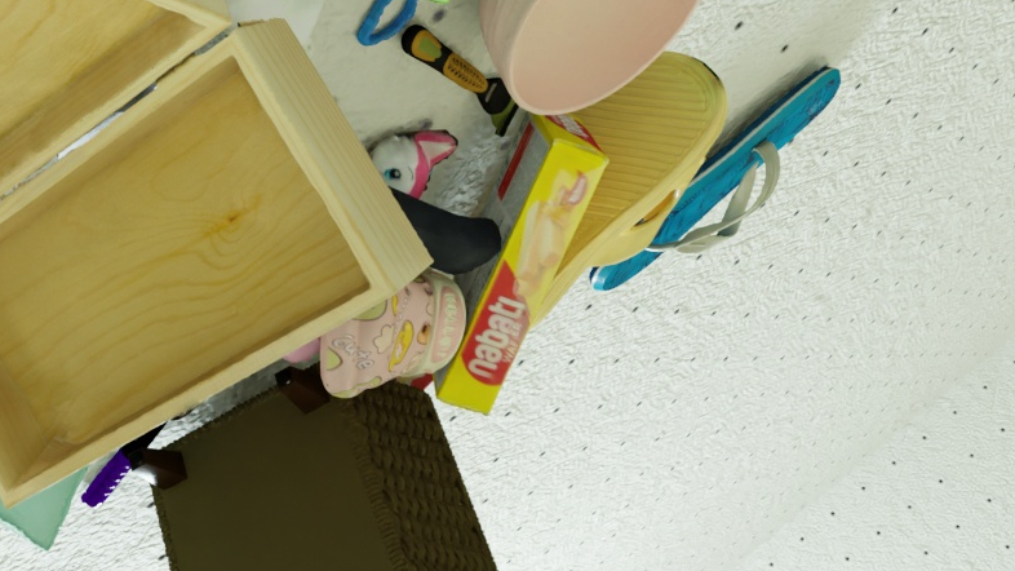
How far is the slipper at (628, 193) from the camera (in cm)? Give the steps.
Edge pixels: (705, 65), (532, 323)
Physical size across the line of sight: about 22.8 cm
Apparent size = sqrt((705 - 532)^2 + (323 - 65)^2) = 311 px
Focal length: about 1180 px
Depth = focal length * physical size / apparent size = 1180 * 22.8 / 311 = 86.5 cm
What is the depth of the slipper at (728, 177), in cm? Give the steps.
Edge pixels: (596, 290), (840, 70)
Physical size across the line of sight: about 28.6 cm
Apparent size = sqrt((840 - 596)^2 + (290 - 70)^2) = 329 px
Depth = focal length * physical size / apparent size = 1180 * 28.6 / 329 = 102.6 cm
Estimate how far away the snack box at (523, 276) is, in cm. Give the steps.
Edge pixels: (571, 119), (446, 404)
Physical size across the line of sight: about 21.3 cm
Apparent size = sqrt((571 - 446)^2 + (404 - 119)^2) = 311 px
Depth = focal length * physical size / apparent size = 1180 * 21.3 / 311 = 80.8 cm
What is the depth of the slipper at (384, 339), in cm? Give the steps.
Edge pixels: (324, 387), (464, 301)
Physical size across the line of sight: about 11.0 cm
Apparent size = sqrt((464 - 324)^2 + (387 - 301)^2) = 164 px
Depth = focal length * physical size / apparent size = 1180 * 11.0 / 164 = 79.1 cm
